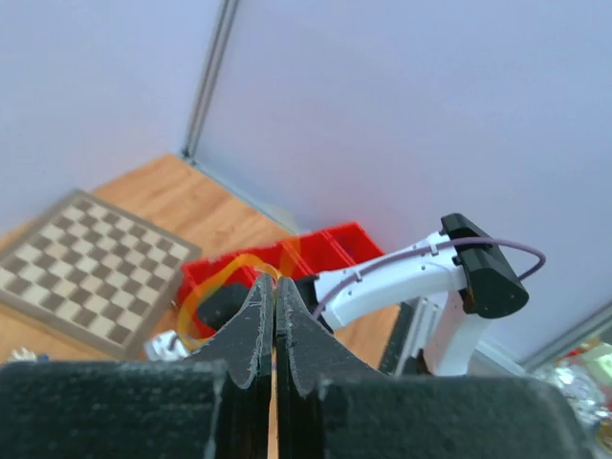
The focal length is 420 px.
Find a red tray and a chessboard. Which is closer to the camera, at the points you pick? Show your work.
Red tray: at (337, 248), depth ~ 92.9 cm
Chessboard: at (86, 274), depth ~ 71.3 cm
Compare the depths: 71.3 < 92.9
Answer: chessboard
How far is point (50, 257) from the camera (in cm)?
70.9
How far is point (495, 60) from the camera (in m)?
0.739
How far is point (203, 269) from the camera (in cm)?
76.1
